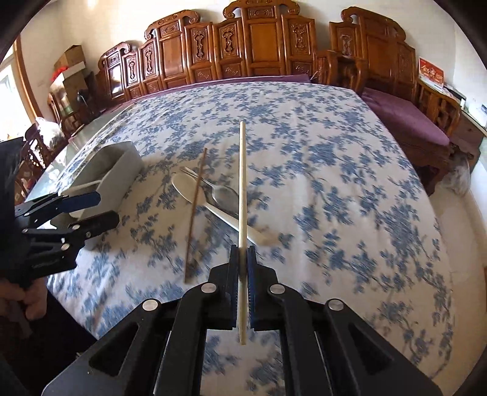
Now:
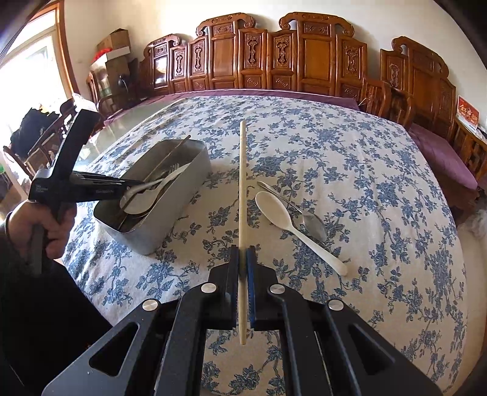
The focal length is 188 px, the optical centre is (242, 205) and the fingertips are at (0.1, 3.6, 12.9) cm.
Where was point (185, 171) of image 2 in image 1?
[111, 172]
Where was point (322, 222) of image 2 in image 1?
[237, 192]
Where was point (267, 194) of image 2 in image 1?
[184, 176]
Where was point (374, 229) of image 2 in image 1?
[301, 192]
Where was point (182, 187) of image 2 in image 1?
[113, 186]
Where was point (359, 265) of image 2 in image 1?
[280, 232]
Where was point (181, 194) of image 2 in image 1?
[112, 193]
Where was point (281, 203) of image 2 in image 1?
[197, 183]
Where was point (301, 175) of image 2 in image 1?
[222, 152]
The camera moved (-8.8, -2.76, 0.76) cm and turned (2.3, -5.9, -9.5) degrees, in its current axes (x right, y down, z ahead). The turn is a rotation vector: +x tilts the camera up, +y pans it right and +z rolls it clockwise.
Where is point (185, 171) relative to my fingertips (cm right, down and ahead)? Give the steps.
Same point in image 1: (111, 172)
Lens distortion: too large to triangulate
Depth by eye ≈ 26.0 cm
Right of the camera ≈ -8.3 cm
Down from the camera ≈ -4.9 cm
Offset = (right, down, depth) - fingertips = (-8.3, -4.9, 26.0) - (0.1, 3.6, 12.9) = (-8.4, -8.5, 13.1) cm
Between the fingers? no
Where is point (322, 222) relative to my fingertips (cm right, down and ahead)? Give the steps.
Same point in image 1: (237, 192)
Lens distortion: too large to triangulate
Depth by eye ≈ 23.5 cm
Right of the camera ≈ 10.7 cm
Down from the camera ≈ 2.2 cm
Offset = (right, down, depth) - fingertips = (10.7, 2.2, 23.5) - (0.1, 3.6, 12.9) = (10.6, -1.4, 10.6) cm
Between the fingers? no
